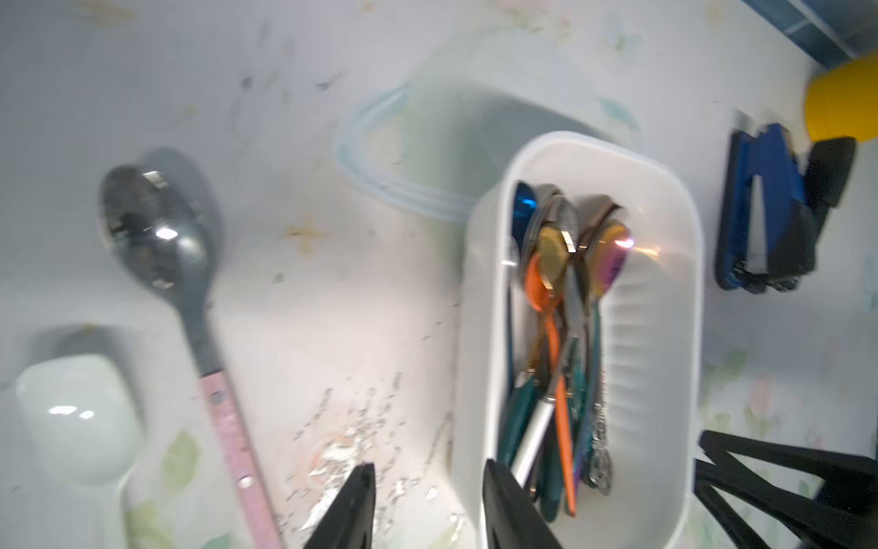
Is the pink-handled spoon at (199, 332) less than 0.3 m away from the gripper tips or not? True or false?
True.
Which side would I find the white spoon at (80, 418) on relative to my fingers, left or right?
left
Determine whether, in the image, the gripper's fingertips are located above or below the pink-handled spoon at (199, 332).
Below.
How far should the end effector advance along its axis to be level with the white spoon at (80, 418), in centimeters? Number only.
3.9
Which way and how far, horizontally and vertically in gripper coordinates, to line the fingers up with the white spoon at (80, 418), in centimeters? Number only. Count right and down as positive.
-16.1, 2.4
